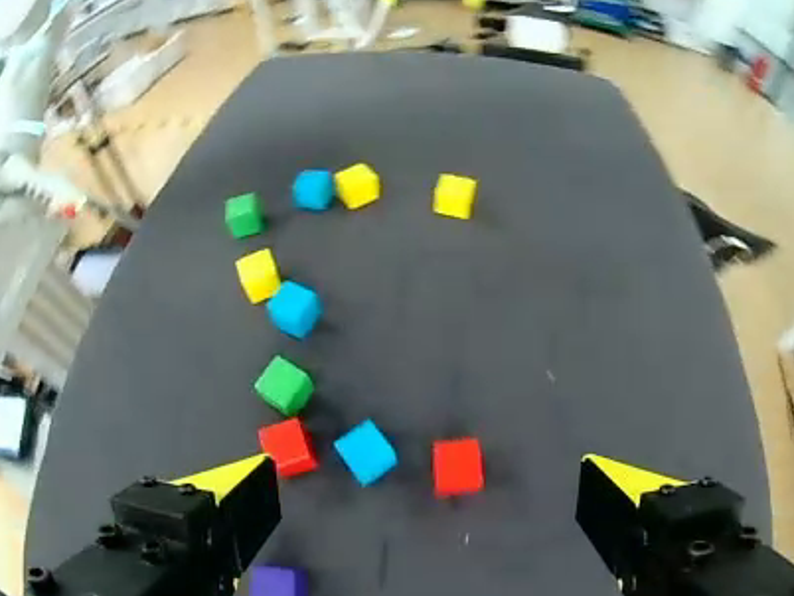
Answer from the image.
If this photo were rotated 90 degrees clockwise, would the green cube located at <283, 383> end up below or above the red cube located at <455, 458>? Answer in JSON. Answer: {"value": "above"}
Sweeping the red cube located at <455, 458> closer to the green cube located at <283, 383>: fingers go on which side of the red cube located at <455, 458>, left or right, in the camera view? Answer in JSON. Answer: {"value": "right"}
